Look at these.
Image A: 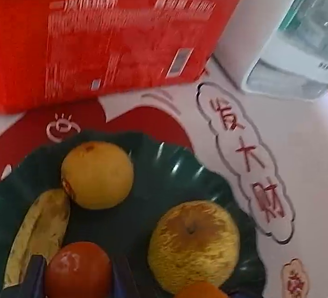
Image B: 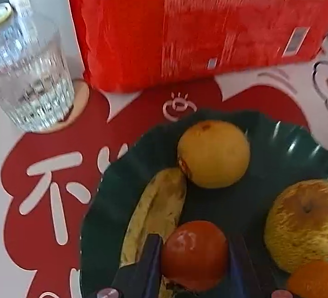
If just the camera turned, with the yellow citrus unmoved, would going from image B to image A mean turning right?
yes
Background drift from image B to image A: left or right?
left
